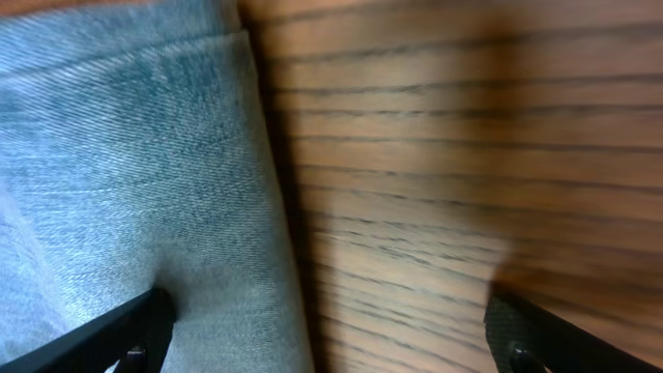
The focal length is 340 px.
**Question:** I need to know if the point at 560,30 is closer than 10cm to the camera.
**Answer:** Yes.

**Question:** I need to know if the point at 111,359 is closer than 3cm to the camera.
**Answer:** No.

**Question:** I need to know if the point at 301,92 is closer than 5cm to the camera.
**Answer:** No.

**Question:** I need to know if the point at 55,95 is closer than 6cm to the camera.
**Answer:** No.

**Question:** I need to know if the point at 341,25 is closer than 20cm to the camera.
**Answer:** Yes.

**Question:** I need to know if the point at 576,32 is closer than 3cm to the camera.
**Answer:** No.

